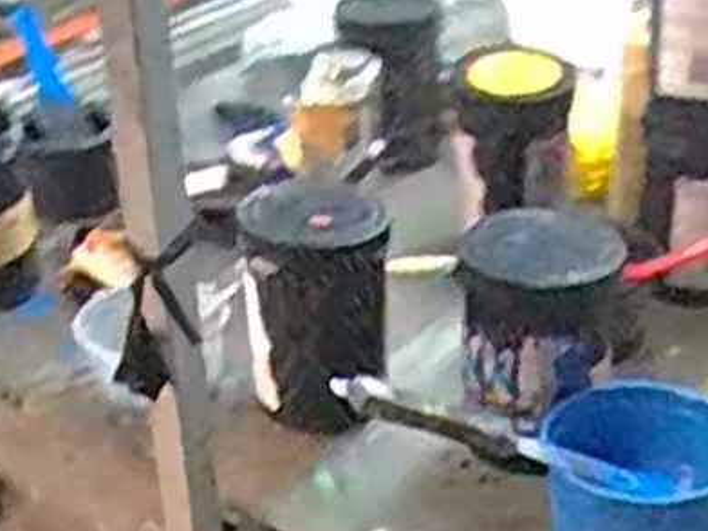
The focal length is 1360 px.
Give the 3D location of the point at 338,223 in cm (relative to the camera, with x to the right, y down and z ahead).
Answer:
(-1.1, -3.0, 95.9)

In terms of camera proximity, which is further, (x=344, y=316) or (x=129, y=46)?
(x=344, y=316)

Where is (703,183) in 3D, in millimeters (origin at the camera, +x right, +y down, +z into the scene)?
(288, -68, 1137)

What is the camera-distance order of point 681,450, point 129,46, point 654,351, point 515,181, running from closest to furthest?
point 129,46
point 681,450
point 654,351
point 515,181

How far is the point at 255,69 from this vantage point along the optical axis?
177.1 centimetres

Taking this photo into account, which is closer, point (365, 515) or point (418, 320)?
point (365, 515)

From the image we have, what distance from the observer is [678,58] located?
1088 millimetres

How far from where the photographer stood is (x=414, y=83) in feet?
4.42

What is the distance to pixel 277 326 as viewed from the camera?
3.278 ft

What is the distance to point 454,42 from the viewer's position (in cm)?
150.8

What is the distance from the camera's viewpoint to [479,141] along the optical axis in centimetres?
121.5

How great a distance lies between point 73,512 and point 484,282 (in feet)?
1.31

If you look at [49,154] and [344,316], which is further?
[49,154]

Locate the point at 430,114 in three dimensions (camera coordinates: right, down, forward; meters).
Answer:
(0.076, -0.150, 1.365)

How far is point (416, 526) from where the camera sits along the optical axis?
3.028 feet

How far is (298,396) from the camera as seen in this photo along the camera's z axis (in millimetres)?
1027

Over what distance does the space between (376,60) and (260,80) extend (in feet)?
1.94

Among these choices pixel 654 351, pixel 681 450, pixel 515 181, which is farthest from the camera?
pixel 515 181

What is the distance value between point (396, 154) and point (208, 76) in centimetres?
43.2

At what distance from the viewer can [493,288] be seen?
950 mm

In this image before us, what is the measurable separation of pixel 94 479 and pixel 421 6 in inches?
22.16

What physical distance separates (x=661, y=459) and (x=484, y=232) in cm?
19.5

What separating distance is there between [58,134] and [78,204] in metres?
0.08
